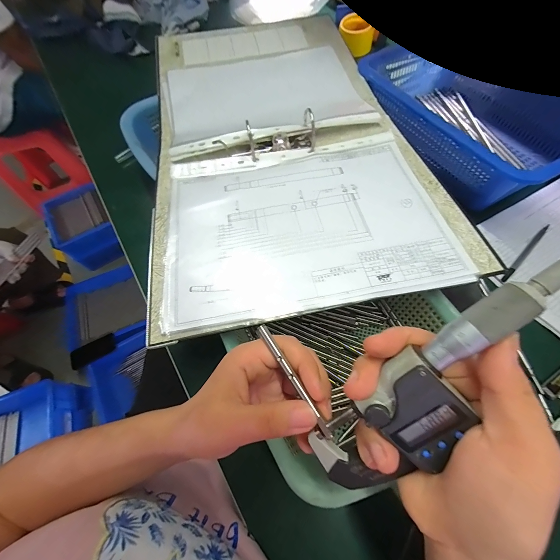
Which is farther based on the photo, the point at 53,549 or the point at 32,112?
the point at 32,112

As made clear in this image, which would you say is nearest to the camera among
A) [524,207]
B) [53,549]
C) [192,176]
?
[53,549]

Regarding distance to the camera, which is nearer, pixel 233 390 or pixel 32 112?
pixel 233 390

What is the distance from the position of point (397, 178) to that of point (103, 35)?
851 millimetres

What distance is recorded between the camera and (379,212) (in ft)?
0.98

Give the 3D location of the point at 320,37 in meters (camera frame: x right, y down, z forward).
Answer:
(0.075, -0.447, 0.488)

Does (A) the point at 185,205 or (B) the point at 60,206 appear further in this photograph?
(B) the point at 60,206

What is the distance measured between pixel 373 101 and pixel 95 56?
2.410ft

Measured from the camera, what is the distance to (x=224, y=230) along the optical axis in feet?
0.98

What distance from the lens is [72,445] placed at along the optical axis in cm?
20.8

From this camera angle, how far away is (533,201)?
0.42m

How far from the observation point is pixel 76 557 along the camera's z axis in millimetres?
162

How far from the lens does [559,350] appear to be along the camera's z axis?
0.32m

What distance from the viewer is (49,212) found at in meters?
1.07

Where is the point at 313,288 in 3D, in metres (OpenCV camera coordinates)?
(0.032, 0.008, 0.258)

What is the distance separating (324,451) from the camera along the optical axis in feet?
0.52

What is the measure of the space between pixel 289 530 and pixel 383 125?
0.52 metres

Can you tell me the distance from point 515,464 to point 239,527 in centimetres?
25.2

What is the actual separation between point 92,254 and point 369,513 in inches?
48.90

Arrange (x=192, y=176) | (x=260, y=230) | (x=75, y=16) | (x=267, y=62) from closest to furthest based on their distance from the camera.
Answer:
1. (x=260, y=230)
2. (x=192, y=176)
3. (x=267, y=62)
4. (x=75, y=16)

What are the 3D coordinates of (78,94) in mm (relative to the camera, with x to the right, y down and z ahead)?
(-494, -455, 649)

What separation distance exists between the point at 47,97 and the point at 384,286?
1266 mm

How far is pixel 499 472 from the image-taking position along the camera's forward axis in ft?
0.36
